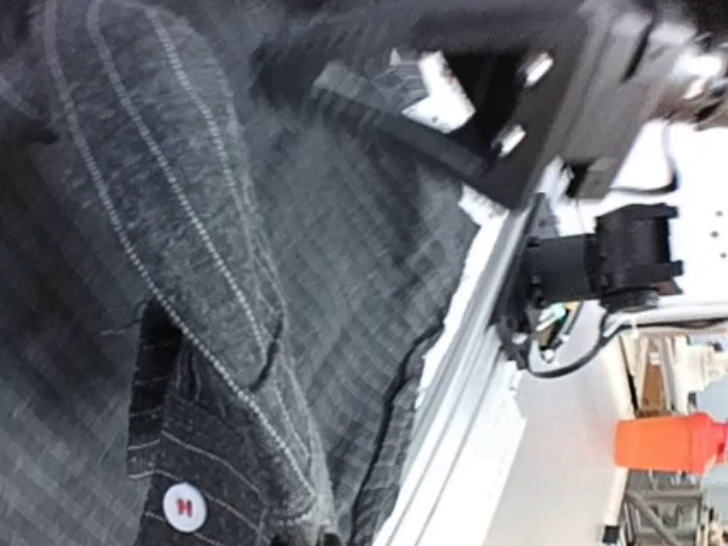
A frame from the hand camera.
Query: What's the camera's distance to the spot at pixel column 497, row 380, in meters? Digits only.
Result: 0.468
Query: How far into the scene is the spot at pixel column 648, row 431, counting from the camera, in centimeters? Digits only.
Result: 79.3
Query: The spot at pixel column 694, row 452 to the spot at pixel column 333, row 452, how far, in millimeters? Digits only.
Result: 674
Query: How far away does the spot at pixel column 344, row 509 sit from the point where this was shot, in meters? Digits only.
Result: 0.273
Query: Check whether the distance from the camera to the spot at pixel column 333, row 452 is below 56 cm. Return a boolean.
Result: True
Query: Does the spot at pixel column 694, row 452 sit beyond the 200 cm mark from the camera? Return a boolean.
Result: False
